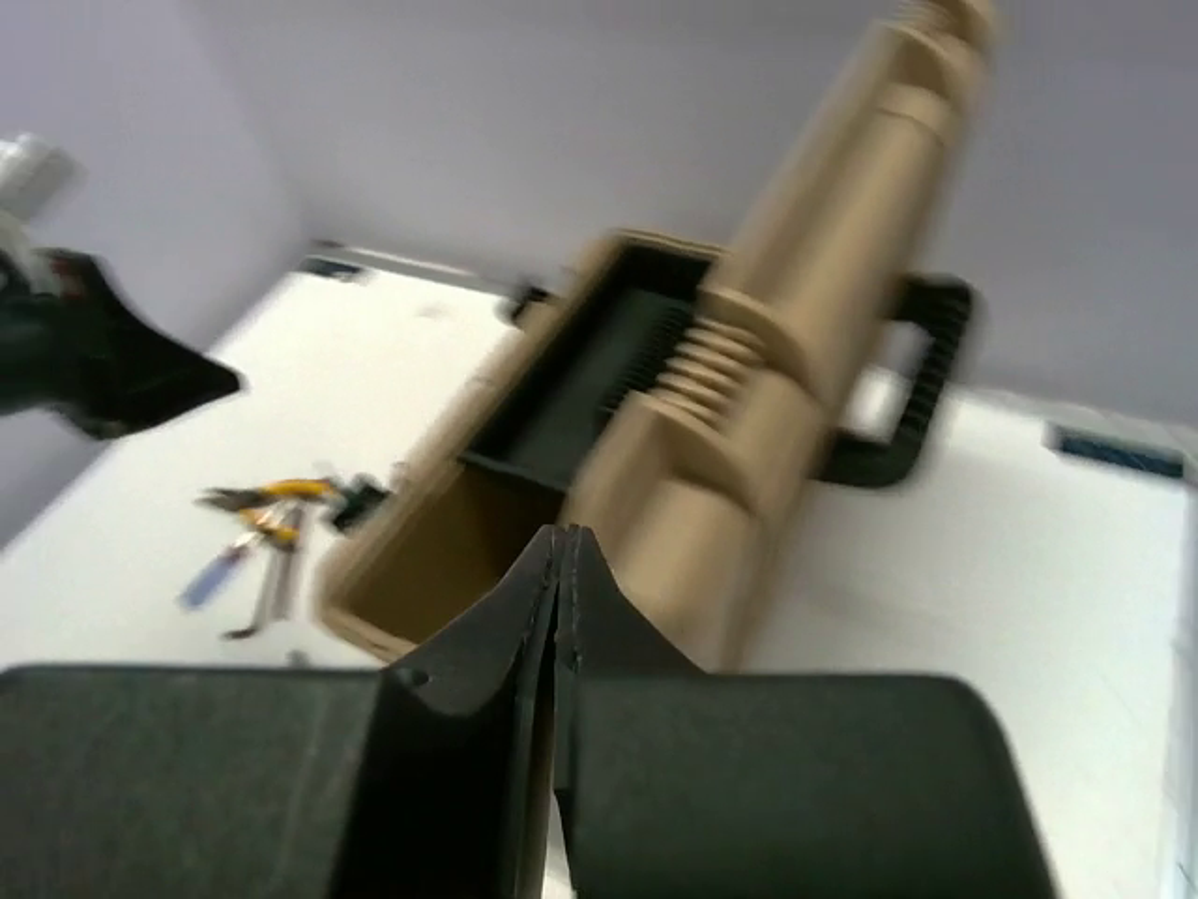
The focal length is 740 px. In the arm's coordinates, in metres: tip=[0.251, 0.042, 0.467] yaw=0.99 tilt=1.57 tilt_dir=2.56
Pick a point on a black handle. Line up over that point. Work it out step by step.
Black handle: pixel (938, 308)
Going straight down, the gripper lands at: (703, 897)
Gap right in the image: about 0.158 m
Gap up in the image: about 0.222 m
Image right, in the arm's axes = (cos(yaw), sin(yaw)) = (cos(0.99), sin(0.99)) = (0.549, 0.836)
Image up, in the arm's axes = (-sin(yaw), cos(yaw)) = (-0.836, 0.549)
Move = gap right * image right + gap up * image up = 0.158 * (0.549, 0.836) + 0.222 * (-0.836, 0.549) = (-0.099, 0.254) m
Target = tip + move = (0.251, 0.042) + (-0.099, 0.254) = (0.152, 0.296) m
Distance to move = sqrt((-0.099)^2 + 0.254^2) = 0.273 m
Already lined up (within 0.02 m)? 0.273 >= 0.02, so no
